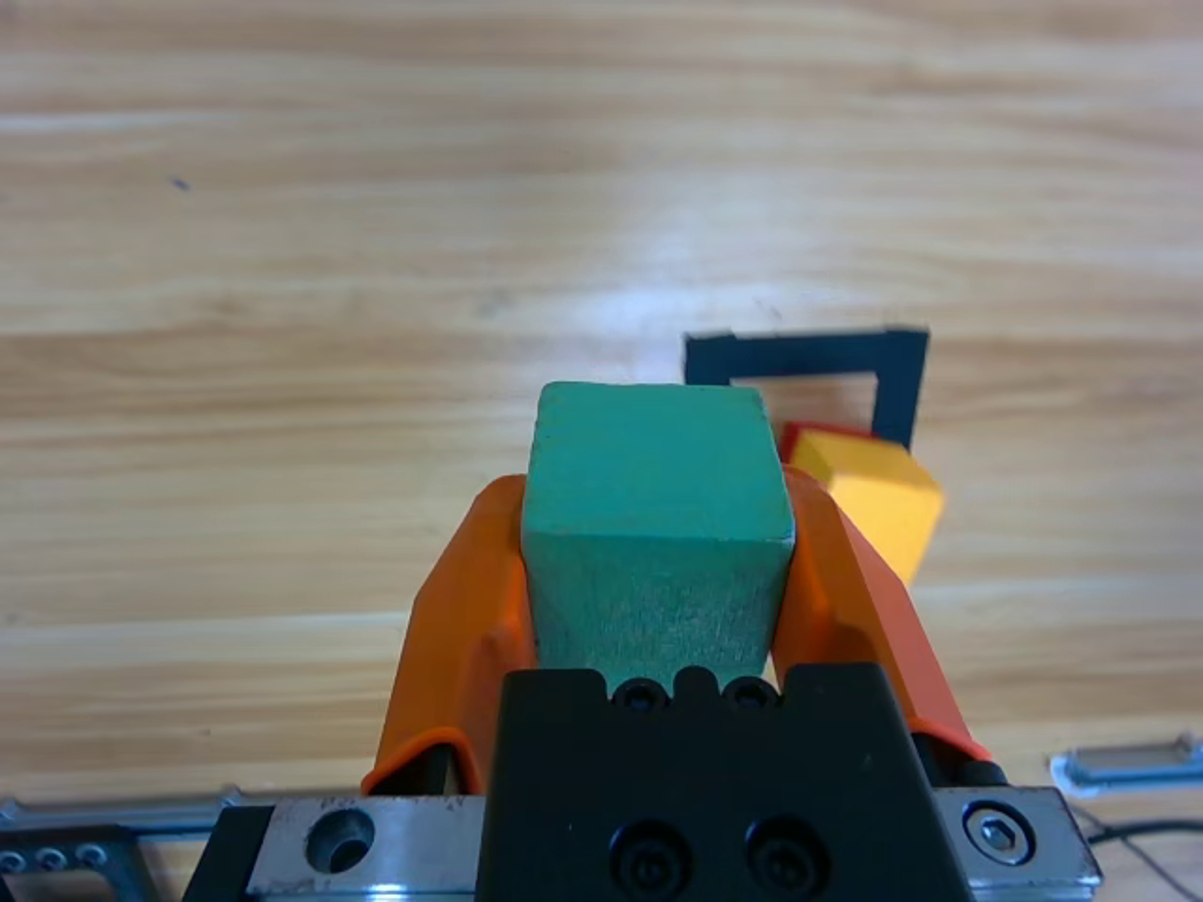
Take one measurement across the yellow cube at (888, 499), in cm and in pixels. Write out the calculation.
True span ≈ 5.5 cm
Endpoints: (822, 430), (928, 540)
Apparent span = √((928 - 822)² + (540 - 430)²) = 153 px
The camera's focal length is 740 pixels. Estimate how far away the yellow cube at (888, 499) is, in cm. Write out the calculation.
Depth = focal length · true span / apparent span = 740 · 5.5 / 153 = 26.6 cm
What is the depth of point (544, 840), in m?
0.06
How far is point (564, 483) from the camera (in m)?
0.12
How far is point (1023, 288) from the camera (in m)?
0.30
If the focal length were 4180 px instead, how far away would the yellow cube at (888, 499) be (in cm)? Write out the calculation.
Depth = focal length · true span / apparent span = 4180 · 5.5 / 153 = 150.3 cm
